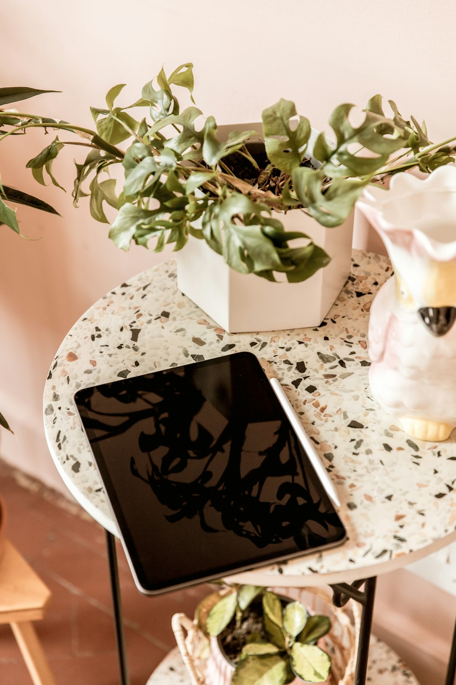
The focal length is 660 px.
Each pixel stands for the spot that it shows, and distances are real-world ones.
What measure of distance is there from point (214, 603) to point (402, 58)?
86 cm

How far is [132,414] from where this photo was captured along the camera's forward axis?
67 centimetres

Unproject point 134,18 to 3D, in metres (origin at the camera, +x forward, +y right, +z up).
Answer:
(0.97, -0.14, 0.48)

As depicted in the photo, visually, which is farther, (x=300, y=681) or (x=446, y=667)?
(x=446, y=667)

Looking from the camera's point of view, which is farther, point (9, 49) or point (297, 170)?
point (9, 49)

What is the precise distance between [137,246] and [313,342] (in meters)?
0.55

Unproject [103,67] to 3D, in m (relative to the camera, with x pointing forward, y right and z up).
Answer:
(1.05, -0.20, 0.43)

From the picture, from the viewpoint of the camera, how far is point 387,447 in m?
0.61

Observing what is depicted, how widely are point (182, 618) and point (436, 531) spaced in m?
0.60

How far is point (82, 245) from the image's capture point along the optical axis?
1285mm

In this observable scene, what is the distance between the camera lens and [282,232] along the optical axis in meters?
0.52

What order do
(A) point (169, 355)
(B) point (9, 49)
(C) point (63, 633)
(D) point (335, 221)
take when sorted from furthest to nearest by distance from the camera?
(C) point (63, 633)
(B) point (9, 49)
(A) point (169, 355)
(D) point (335, 221)

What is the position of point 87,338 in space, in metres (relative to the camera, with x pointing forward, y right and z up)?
(0.76, -0.16, 0.00)

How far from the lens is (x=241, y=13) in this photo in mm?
880

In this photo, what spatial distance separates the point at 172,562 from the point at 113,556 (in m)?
0.30

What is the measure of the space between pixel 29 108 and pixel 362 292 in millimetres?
708

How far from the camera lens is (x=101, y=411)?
2.17 ft

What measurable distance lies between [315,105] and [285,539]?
0.58 meters

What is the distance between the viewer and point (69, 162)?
1.19 meters

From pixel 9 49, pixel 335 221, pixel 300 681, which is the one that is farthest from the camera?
pixel 9 49

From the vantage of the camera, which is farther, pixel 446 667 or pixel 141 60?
pixel 446 667

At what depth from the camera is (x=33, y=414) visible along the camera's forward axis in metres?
1.64

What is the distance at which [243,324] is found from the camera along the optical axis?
0.74 metres
